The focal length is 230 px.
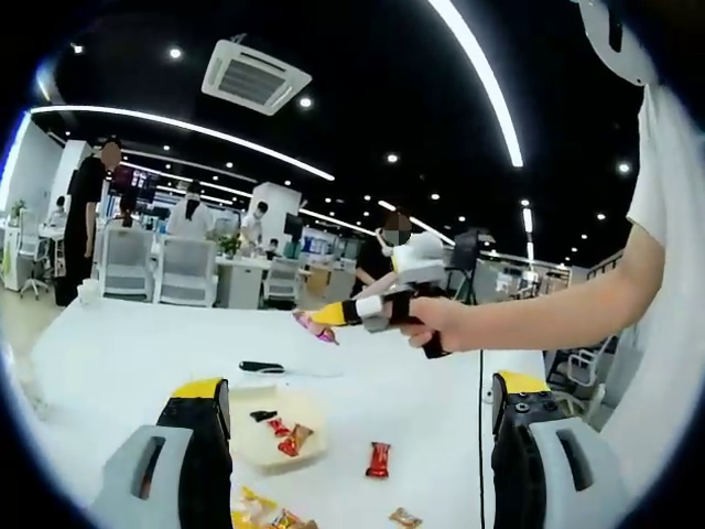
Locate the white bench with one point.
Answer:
(143,347)

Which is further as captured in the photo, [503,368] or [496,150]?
[496,150]

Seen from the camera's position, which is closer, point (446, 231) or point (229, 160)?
point (229, 160)

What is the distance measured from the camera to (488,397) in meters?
0.525

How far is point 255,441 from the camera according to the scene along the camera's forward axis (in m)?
0.278

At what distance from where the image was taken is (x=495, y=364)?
0.853 m

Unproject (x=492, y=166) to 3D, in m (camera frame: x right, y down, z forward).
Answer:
(2.151, -1.631, 2.988)

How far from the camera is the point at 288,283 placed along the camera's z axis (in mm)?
3074

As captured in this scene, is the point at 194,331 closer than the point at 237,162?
Yes

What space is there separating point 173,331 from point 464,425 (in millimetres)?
846

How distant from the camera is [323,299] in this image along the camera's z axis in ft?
16.101

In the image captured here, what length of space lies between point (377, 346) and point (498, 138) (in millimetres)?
2999

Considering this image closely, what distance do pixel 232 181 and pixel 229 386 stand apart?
6.371 metres

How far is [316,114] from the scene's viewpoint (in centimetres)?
265.1

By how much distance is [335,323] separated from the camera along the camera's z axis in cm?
28.7

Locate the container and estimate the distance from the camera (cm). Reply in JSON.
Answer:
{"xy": [275, 434], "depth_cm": 30.6}

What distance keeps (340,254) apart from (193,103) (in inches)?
174.52

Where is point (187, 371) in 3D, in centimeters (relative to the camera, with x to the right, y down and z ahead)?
(-38.8, 23.3, 39.4)

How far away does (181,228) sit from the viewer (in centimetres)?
166.5
